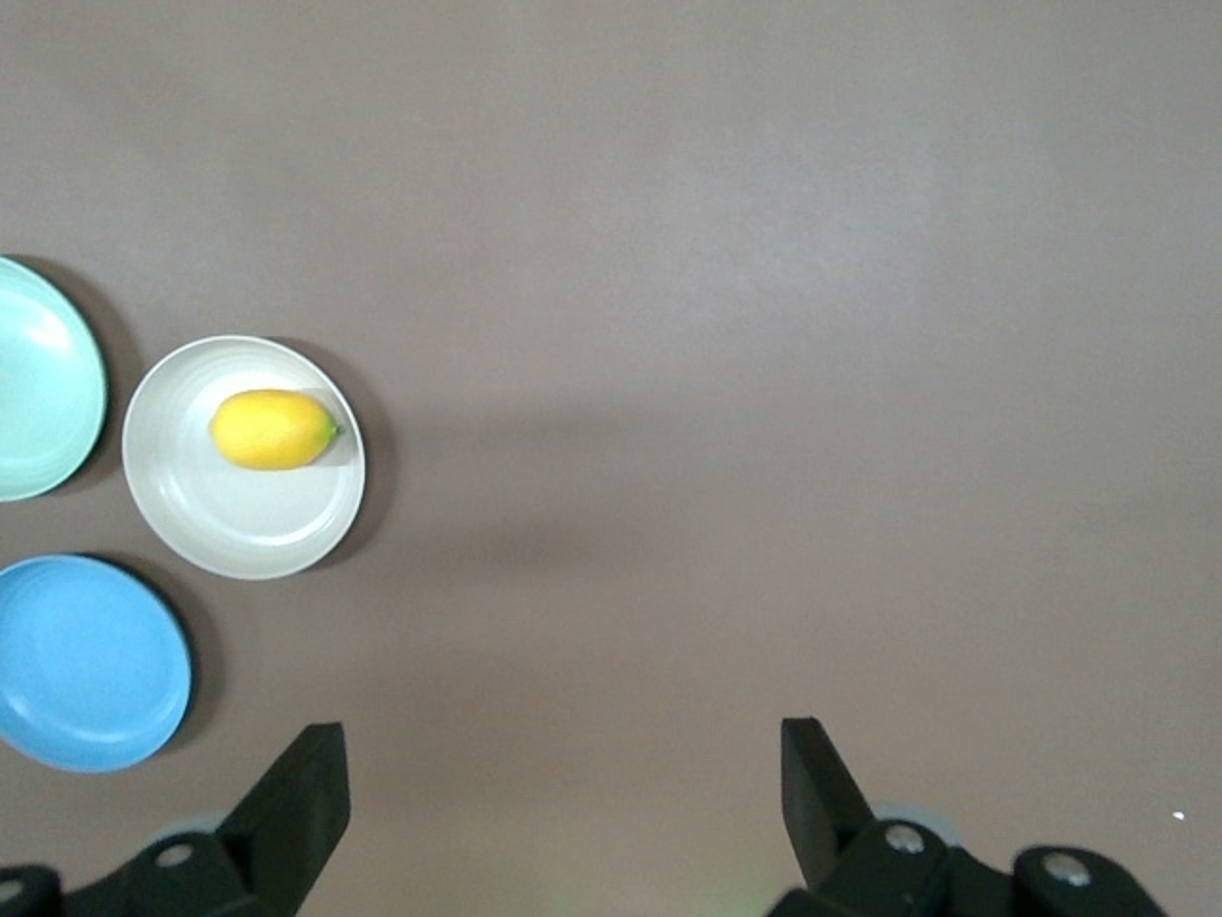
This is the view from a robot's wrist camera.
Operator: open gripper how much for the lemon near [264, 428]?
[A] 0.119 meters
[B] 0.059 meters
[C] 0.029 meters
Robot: [B]
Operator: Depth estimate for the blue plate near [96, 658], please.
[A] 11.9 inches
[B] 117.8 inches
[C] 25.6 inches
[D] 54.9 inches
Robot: [C]
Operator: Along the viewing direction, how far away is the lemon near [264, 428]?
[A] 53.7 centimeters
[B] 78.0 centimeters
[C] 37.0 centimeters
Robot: [A]
